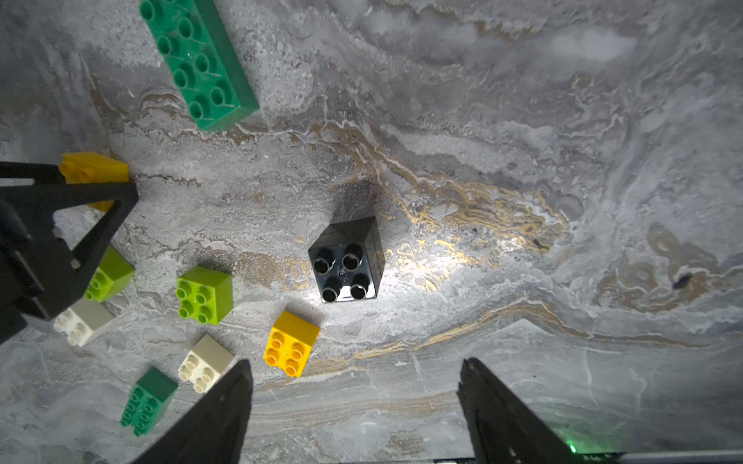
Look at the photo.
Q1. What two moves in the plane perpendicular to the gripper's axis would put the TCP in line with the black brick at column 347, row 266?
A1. left: 0.7 cm, up: 1.3 cm

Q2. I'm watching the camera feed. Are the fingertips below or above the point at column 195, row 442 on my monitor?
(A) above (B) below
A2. A

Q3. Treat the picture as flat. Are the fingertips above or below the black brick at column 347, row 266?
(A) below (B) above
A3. A

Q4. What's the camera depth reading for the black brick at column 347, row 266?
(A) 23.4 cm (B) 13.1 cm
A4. B

